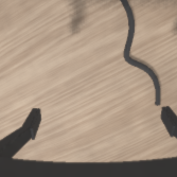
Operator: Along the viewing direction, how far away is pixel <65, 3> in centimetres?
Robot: 22.0 cm.
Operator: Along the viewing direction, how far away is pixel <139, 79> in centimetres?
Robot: 25.4 cm.
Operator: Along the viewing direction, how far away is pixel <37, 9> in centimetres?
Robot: 22.2 cm.
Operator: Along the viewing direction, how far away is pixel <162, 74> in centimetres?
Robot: 25.3 cm.
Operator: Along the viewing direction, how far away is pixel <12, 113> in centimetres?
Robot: 27.0 cm.
